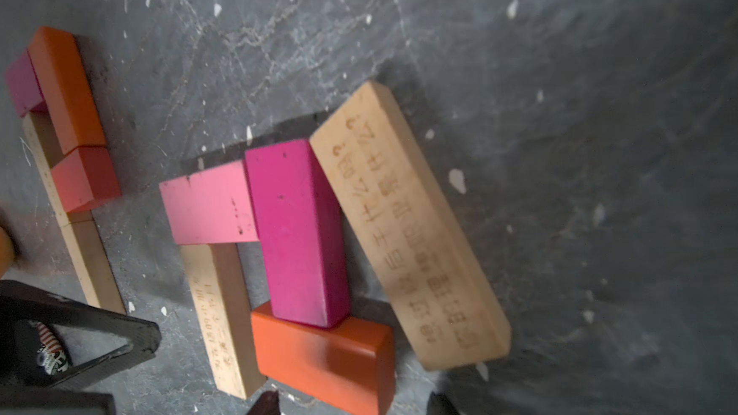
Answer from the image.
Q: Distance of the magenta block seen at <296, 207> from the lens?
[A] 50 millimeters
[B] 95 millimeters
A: B
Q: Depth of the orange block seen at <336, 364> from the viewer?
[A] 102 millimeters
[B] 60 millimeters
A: A
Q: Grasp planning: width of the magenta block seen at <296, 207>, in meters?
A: 0.031 meters.
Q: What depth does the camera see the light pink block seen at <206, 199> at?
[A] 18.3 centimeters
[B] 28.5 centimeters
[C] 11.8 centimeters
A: C
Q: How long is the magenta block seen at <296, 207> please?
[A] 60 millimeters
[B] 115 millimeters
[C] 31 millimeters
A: A
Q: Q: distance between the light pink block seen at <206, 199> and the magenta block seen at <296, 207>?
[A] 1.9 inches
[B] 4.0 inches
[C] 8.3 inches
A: A
